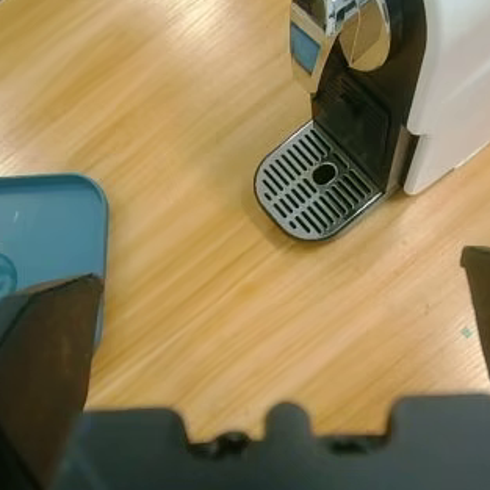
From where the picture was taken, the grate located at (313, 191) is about 35.2 centimetres away.
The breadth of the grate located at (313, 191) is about 8.2 centimetres.
